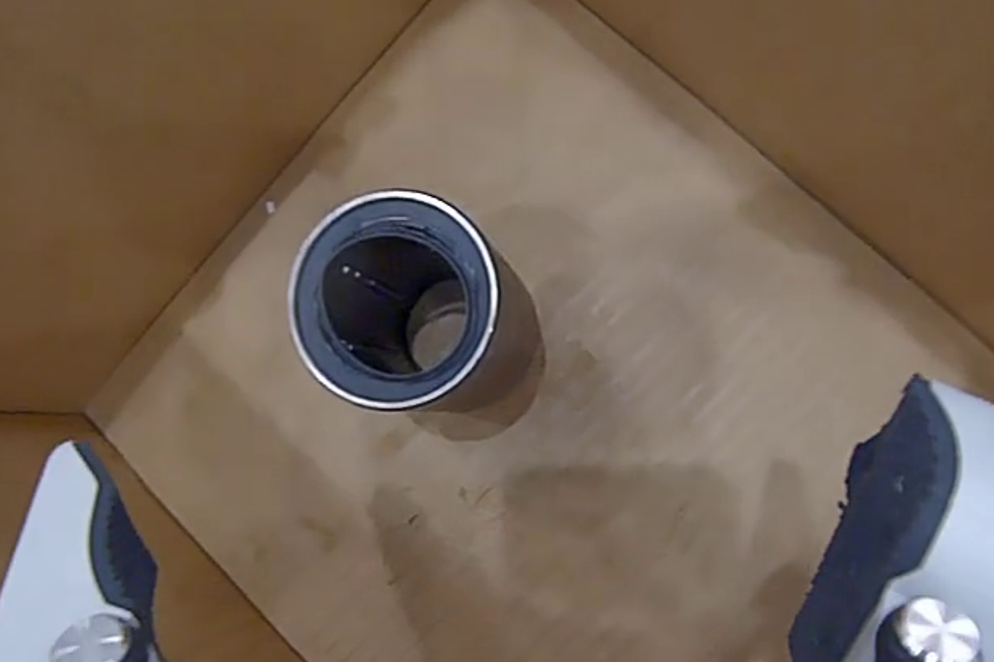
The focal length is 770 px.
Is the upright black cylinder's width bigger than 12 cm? no
